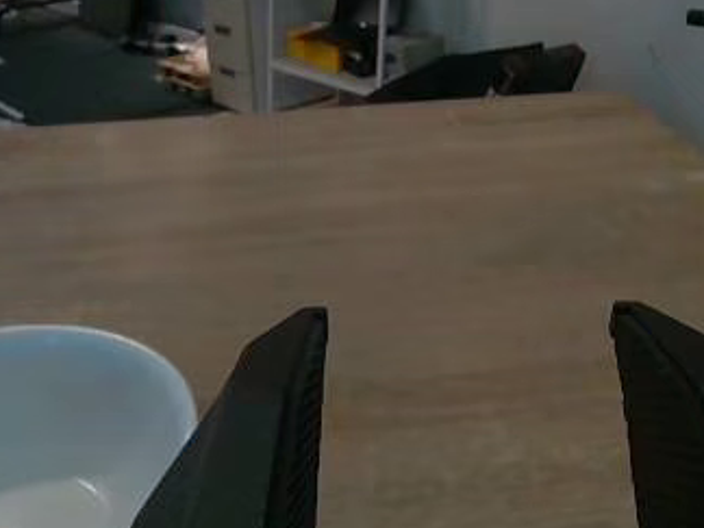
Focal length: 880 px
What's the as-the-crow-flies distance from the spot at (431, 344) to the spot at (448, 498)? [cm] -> 10.5 cm
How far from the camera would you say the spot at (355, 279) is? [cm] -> 47.3 cm
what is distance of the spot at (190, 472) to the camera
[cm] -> 7.7 cm
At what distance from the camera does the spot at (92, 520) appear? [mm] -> 310 mm
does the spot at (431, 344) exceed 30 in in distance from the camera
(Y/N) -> N
